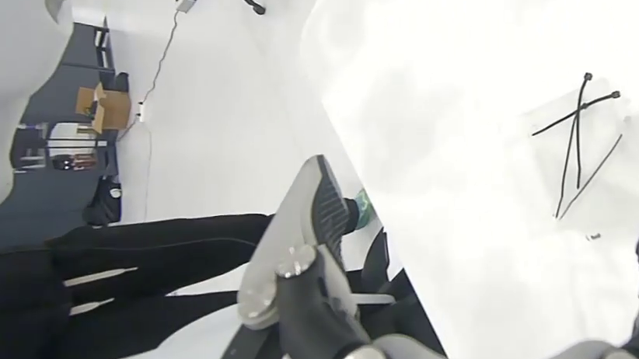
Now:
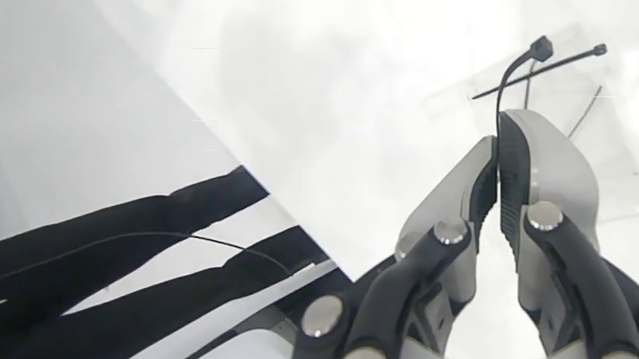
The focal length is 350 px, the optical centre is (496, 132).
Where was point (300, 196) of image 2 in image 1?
[388, 203]
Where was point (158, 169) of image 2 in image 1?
[257, 200]
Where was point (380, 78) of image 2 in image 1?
[469, 117]
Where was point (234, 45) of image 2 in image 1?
[377, 88]
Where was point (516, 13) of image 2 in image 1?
[570, 80]
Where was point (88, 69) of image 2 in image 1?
[240, 112]
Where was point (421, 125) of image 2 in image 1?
[492, 153]
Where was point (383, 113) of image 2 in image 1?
[466, 142]
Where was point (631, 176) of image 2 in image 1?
out of view
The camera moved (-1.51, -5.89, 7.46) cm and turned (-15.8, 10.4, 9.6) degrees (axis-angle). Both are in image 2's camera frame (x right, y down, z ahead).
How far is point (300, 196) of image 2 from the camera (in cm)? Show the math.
Same point in image 1: (388, 203)
Lens distortion: small
With the camera's turn undone = (388, 203) rotated by (15.8, -10.4, -9.6) degrees = (323, 131)
Disparity in y = 131 − 196 = -65 px
Pixels from centre = 131 − 132 = -1 px
Depth = (focal length × move down − pixels from centre × move ahead) / disparity = (350 × (-5.89) − (-1) × 7.46) / (-65) = (-2061.5 − (-7.46)) / (-65) = -2054.04 / (-65) = 31.6 cm
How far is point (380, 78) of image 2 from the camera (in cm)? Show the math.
Same point in image 1: (469, 117)
Lens distortion: small
With the camera's turn undone = (469, 117) rotated by (15.8, -10.4, -9.6) degrees = (389, 25)
Disparity in y = 25 − 78 = -53 px
Pixels from centre = 25 − 132 = -107 px
Depth = (focal length × move down − pixels from centre × move ahead) / disparity = (350 × (-5.89) − (-107) × 7.46) / (-53) = (-2061.5 − (-798.22)) / (-53) = -1263.28 / (-53) = 23.8 cm
